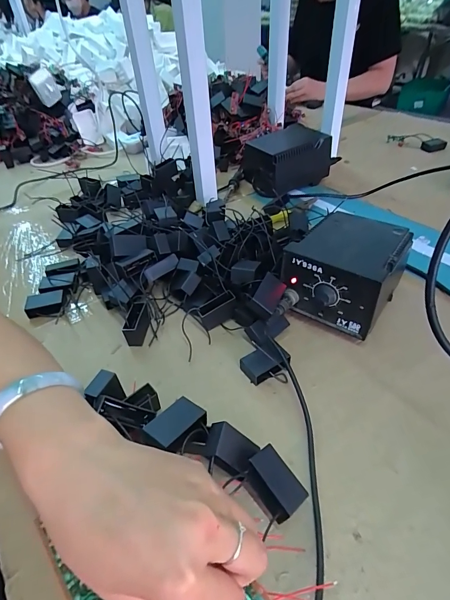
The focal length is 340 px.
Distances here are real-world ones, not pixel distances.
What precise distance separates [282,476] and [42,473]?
0.573 ft

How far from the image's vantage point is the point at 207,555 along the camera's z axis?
16.2 centimetres

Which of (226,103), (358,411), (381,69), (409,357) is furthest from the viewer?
(381,69)

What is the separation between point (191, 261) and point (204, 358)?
5.21 inches

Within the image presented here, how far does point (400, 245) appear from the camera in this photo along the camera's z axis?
1.273 ft

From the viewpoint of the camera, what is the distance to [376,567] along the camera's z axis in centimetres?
24.3

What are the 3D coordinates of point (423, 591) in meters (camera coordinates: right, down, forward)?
(0.136, 0.199, 0.233)

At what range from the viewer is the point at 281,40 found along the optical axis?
73.8 cm

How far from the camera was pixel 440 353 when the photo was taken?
0.360 meters

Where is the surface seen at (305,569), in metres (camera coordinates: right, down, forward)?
(0.057, 0.193, 0.243)

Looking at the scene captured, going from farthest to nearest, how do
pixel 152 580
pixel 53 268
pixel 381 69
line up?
pixel 381 69
pixel 53 268
pixel 152 580

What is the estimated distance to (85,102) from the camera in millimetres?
931

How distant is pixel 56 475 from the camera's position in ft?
0.586

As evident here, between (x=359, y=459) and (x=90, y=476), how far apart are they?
0.228m

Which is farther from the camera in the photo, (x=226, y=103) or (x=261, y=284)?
(x=226, y=103)

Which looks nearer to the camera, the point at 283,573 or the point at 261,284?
the point at 283,573

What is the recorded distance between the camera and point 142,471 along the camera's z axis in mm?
182

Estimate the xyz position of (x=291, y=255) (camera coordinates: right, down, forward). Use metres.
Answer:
(0.075, -0.051, 0.383)

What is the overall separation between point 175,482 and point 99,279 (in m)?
0.342

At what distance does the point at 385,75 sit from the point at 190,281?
4.003ft

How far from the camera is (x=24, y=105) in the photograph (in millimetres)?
933

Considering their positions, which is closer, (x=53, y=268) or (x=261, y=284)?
(x=261, y=284)

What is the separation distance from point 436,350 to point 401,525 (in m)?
0.181
